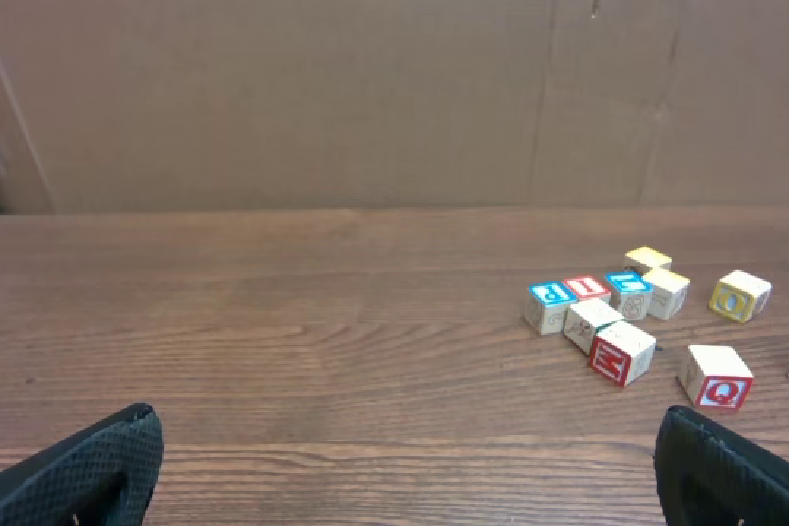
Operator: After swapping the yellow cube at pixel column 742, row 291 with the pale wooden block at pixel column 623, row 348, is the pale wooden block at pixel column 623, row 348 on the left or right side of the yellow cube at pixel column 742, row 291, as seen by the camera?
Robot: right
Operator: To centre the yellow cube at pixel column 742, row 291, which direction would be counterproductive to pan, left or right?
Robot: left
